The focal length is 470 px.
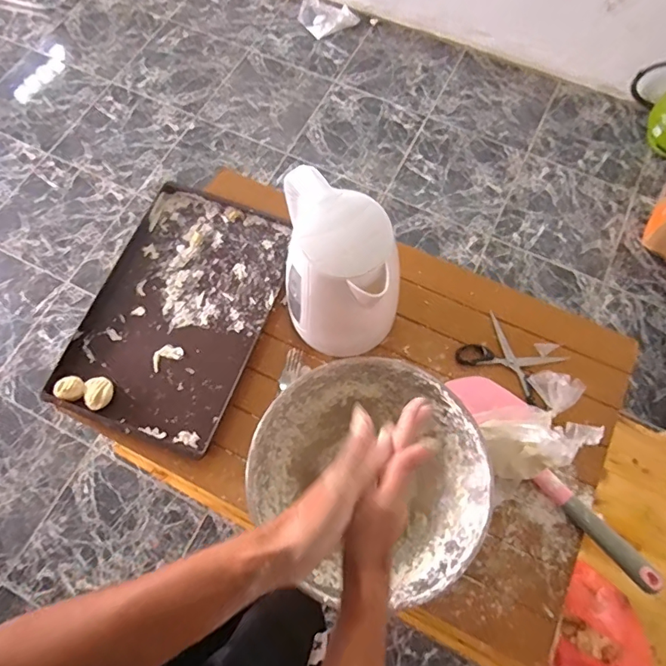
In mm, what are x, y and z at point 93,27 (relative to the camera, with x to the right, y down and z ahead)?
(-980, -1254, 1938)

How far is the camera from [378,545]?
1.208 ft

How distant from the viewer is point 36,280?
1.556 metres

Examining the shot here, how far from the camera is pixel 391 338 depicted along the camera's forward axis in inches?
27.04

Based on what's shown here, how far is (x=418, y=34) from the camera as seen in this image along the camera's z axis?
189.9cm

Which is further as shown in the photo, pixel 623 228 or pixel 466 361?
pixel 623 228

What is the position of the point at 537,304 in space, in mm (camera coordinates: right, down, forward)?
(301, -43, 695)

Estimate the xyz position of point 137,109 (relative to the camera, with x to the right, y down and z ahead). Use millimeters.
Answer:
(-744, -850, 1799)

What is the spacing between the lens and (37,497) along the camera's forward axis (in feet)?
4.357

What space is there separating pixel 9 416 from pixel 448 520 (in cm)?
138.1

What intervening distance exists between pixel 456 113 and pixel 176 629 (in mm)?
1856

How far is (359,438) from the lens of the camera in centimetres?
36.1

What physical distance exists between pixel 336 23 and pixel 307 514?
2.090 meters

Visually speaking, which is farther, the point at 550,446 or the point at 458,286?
the point at 458,286

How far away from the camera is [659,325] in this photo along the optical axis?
146.0 cm

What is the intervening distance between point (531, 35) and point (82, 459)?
2081 millimetres

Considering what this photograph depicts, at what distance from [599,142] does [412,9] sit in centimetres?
85.0

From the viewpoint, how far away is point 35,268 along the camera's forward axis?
1.572m

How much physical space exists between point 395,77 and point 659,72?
899mm

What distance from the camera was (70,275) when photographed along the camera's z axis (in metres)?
1.569

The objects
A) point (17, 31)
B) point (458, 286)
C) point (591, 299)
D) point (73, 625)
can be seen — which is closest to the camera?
point (73, 625)

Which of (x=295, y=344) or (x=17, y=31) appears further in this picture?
(x=17, y=31)

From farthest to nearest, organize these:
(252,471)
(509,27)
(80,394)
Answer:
1. (509,27)
2. (80,394)
3. (252,471)
